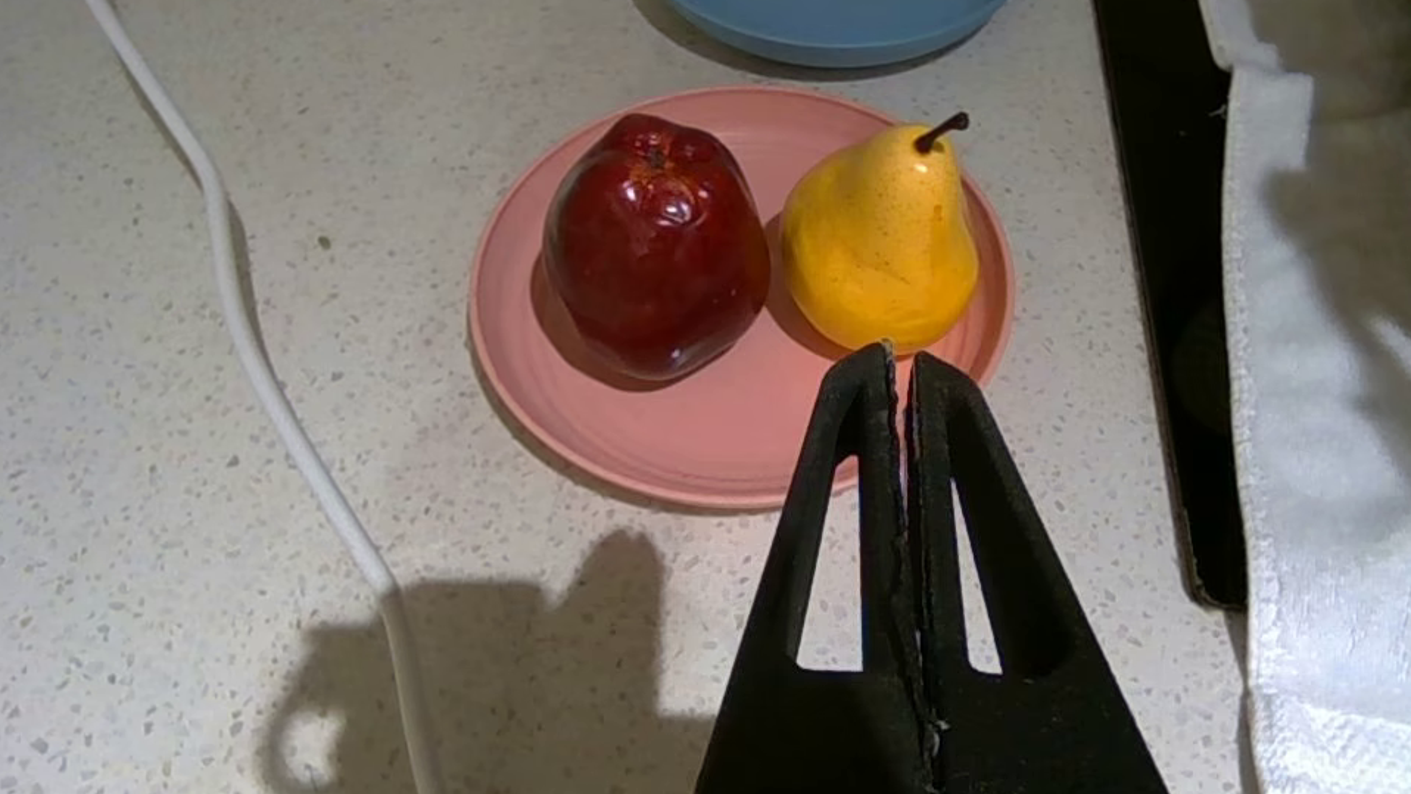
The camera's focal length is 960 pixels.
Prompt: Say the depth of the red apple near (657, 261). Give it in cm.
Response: 29.0 centimetres

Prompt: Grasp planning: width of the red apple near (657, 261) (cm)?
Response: 7.5 centimetres

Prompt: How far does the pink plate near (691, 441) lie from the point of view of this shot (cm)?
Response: 33.6 centimetres

